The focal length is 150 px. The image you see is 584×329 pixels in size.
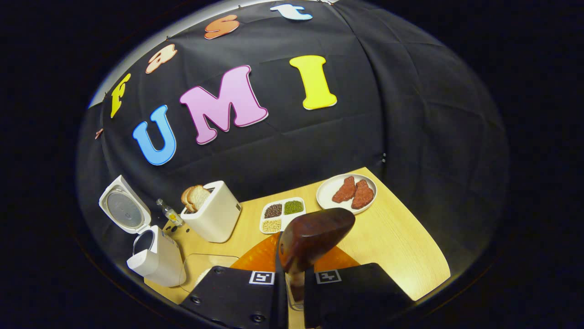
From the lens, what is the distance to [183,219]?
0.35 meters

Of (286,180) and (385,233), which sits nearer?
(385,233)

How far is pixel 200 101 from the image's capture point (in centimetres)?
49.0

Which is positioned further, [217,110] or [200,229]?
[217,110]

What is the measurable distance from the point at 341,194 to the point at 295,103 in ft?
1.49

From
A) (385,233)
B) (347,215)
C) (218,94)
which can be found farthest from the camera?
(218,94)

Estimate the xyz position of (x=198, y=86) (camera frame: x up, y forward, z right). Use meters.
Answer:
(0.418, 0.454, -0.427)

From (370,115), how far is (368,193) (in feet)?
1.62

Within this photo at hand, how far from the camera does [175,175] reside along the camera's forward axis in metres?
0.61

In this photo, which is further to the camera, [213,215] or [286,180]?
[286,180]

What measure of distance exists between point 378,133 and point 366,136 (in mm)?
91

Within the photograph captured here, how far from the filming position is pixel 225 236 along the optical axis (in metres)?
0.41

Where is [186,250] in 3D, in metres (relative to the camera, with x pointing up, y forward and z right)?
(-0.383, 0.385, -0.439)

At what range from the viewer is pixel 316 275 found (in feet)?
0.20

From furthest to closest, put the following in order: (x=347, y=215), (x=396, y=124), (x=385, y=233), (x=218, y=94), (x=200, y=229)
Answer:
(x=396, y=124)
(x=218, y=94)
(x=200, y=229)
(x=385, y=233)
(x=347, y=215)

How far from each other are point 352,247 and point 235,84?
2.500 feet

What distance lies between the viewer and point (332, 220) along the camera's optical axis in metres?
0.06

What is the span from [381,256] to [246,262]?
31.5 cm

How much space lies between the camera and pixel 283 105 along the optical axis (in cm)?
56.9

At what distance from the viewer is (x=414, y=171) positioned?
22.79 inches

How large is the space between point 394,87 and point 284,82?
550 millimetres

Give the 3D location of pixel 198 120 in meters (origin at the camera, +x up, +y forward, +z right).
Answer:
(0.245, 0.527, -0.427)

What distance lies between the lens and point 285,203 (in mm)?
512
